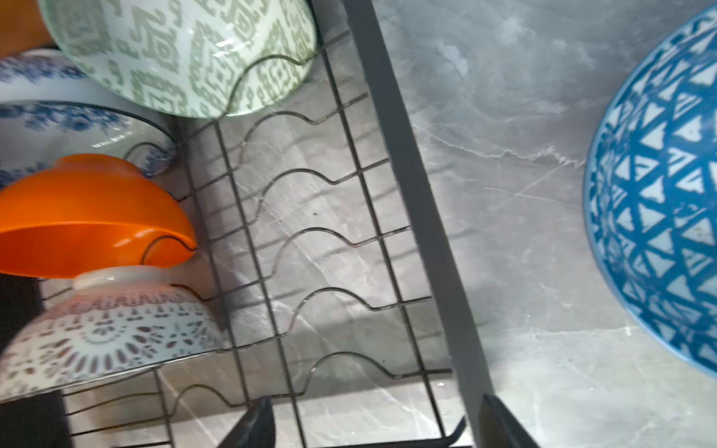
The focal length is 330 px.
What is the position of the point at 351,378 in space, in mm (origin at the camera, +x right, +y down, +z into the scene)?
(-4, 95, 219)

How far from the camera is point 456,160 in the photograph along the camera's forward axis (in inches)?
7.26

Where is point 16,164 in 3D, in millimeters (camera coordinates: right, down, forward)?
(-231, -38, 239)

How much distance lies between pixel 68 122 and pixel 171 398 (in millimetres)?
224

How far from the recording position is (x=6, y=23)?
0.903 ft

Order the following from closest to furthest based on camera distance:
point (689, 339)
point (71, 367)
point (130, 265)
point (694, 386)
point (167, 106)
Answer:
point (689, 339), point (694, 386), point (71, 367), point (167, 106), point (130, 265)

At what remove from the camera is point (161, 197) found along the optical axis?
0.23m

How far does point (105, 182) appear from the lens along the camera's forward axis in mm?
213

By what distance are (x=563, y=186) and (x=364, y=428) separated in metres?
0.18

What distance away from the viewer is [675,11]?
5.49 inches

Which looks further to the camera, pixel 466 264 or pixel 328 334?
pixel 328 334

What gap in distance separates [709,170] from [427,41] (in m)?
0.14

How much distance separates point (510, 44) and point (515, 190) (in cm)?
7.2

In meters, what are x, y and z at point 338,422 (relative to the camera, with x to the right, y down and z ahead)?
(-0.013, 0.125, 0.226)

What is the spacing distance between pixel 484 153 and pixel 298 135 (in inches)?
4.81

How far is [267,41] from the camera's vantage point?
217 millimetres

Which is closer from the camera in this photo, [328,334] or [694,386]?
[694,386]

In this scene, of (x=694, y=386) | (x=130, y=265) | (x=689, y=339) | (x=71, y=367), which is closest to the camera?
(x=689, y=339)

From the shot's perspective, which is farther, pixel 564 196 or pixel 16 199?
pixel 16 199

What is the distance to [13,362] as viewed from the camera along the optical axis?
0.603 ft

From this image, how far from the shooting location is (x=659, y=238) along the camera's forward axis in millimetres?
134

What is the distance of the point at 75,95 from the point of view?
0.633 feet

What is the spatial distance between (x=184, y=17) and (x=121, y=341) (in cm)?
17.4
